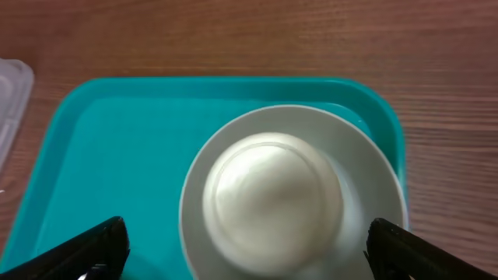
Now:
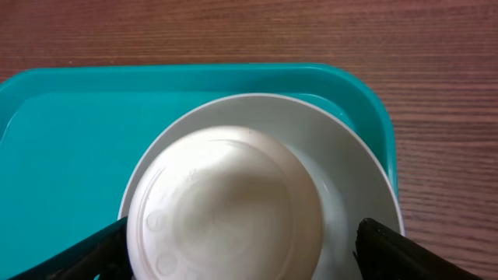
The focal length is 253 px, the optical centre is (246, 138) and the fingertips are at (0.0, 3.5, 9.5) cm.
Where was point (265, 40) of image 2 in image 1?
[294, 55]
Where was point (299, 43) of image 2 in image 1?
[323, 59]
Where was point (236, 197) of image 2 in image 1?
[281, 191]
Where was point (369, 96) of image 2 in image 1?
[384, 107]
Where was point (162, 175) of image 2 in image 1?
[225, 170]
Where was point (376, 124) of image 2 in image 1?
[389, 131]
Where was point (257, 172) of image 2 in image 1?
[297, 171]
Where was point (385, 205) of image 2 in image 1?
[393, 202]
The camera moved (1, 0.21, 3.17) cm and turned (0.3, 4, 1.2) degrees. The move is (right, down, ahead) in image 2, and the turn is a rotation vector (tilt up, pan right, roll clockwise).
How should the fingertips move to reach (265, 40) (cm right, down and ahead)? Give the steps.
Match in image 1: (294, 55)
Lens distortion: small
Corrected for the turn = (294, 55) rotated by (-0.3, -4, -1.2) degrees = (274, 57)
Parallax in y = 57 - 40 = 17 px
Pixels from centre = 57 - 138 = -81 px
Depth = (focal length × move down - pixels from centre × move ahead) / parallax = (253 × 0.21 - (-81) × 3.17) / 17 = (53.13 - (-256.77)) / 17 = 309.9 / 17 = 18.2 cm
Right of the camera = (x - centre x) × depth / focal length = (265 - 246) × 18.2 / 253 = 1.4 cm
Down from the camera = (y - centre y) × depth / focal length = (40 - 138) × 18.2 / 253 = -7.0 cm
From the fingertips = (right, down, depth) - fingertips = (1.4, -7.0, 18.2) - (0.0, 3.5, 9.5) = (1.4, -10.5, 8.7) cm
Between the fingers? no
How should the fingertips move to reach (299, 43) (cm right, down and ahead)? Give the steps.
Match in image 1: (323, 59)
Lens distortion: small
Corrected for the turn = (323, 59) rotated by (-0.3, -4, -1.2) degrees = (302, 60)
Parallax in y = 60 - 43 = 17 px
Pixels from centre = 60 - 138 = -78 px
Depth = (focal length × move down - pixels from centre × move ahead) / parallax = (253 × 0.21 - (-78) × 3.17) / 17 = (53.13 - (-247.26)) / 17 = 300.39 / 17 = 17.7 cm
Right of the camera = (x - centre x) × depth / focal length = (299 - 246) × 17.7 / 253 = 3.7 cm
Down from the camera = (y - centre y) × depth / focal length = (43 - 138) × 17.7 / 253 = -6.6 cm
From the fingertips = (right, down, depth) - fingertips = (3.7, -6.6, 17.7) - (0.0, 3.5, 9.5) = (3.7, -10.1, 8.2) cm
Between the fingers? no
